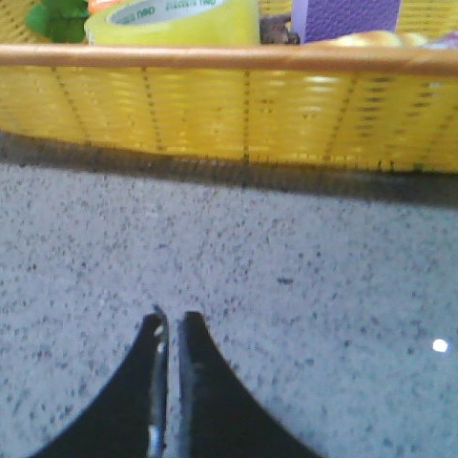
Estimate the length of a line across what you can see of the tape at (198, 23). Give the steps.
True size ≈ 11.0 cm
Edge pixels: (85, 22), (258, 22)
Size in pixels = 258 - 85 = 173 px
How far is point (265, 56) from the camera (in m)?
0.189
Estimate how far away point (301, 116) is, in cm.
21.4
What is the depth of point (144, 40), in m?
0.264
